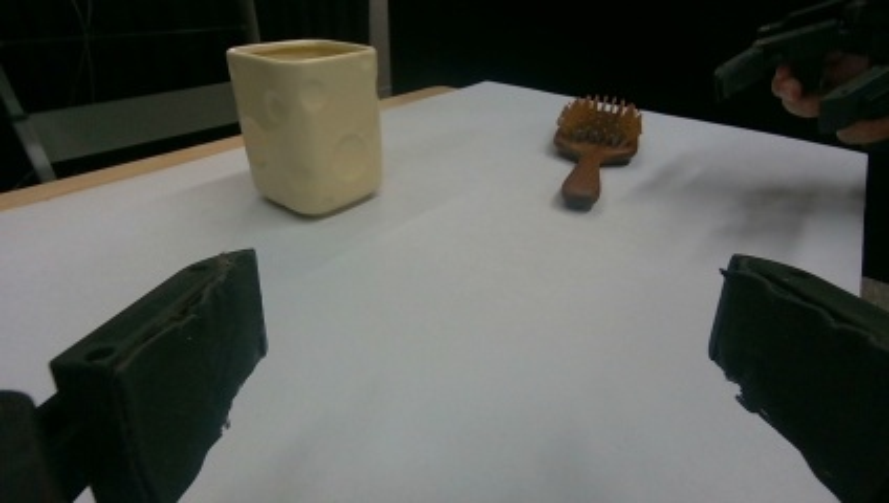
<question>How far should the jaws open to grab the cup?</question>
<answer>9.9 centimeters</answer>
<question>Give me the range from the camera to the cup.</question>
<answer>29.4 centimeters</answer>
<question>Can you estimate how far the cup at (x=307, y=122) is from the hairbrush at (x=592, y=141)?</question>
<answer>27.7 centimeters</answer>
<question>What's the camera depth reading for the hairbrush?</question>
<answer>44.2 centimeters</answer>
